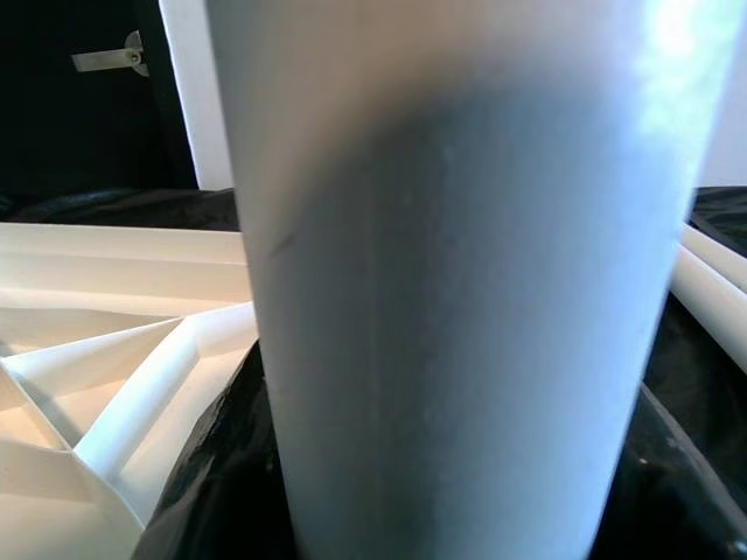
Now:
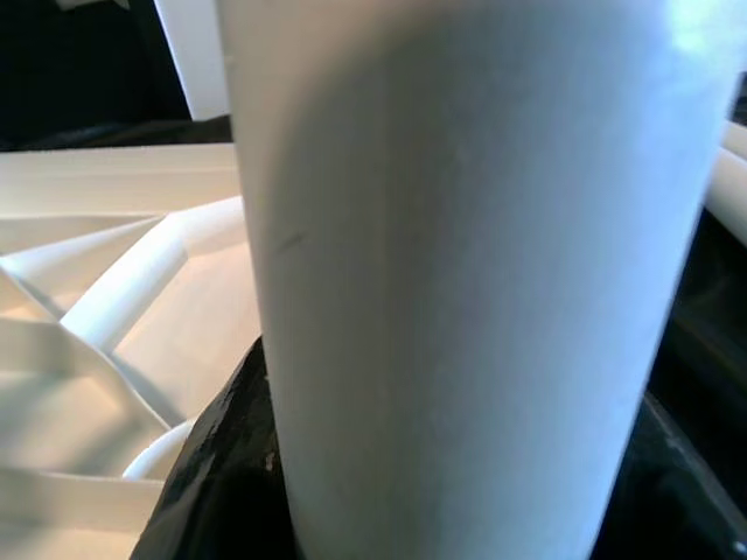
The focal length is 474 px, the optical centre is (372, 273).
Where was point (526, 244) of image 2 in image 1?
out of view
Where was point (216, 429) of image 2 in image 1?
on the gripper
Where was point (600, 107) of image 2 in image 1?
out of view
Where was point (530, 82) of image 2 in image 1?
out of view
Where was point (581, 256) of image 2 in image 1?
out of view
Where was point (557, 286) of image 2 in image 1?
out of view
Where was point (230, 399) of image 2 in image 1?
on the gripper
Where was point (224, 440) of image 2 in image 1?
on the gripper
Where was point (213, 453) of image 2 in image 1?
on the gripper
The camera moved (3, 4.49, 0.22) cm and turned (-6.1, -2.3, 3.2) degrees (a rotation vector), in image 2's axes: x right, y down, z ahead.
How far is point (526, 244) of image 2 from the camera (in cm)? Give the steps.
Same point in image 1: out of view, so can't triangulate
Estimated depth ≈ 4.8 cm
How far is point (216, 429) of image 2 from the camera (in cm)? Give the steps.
Same point in image 1: it moves with the camera, so can't triangulate
Estimated depth ≈ 6.4 cm
